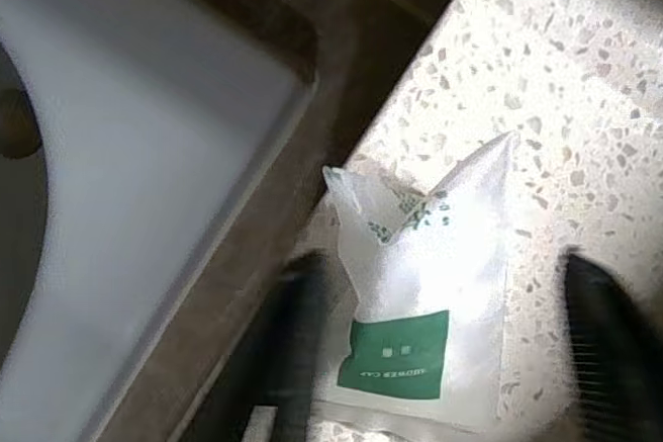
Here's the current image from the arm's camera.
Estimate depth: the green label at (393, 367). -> 6.9 in.
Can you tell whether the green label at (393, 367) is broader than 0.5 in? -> Yes.
